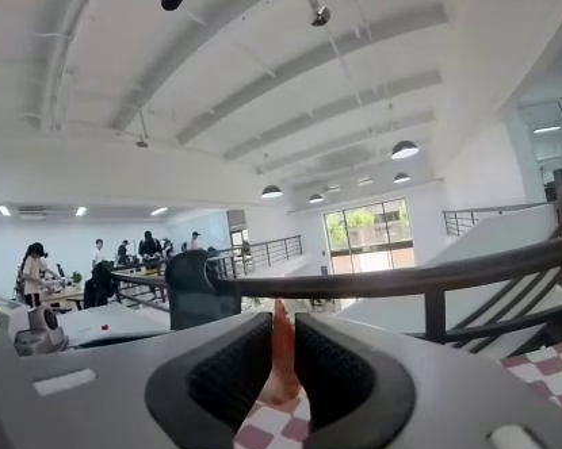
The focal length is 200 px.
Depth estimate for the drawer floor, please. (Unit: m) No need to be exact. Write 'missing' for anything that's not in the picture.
missing
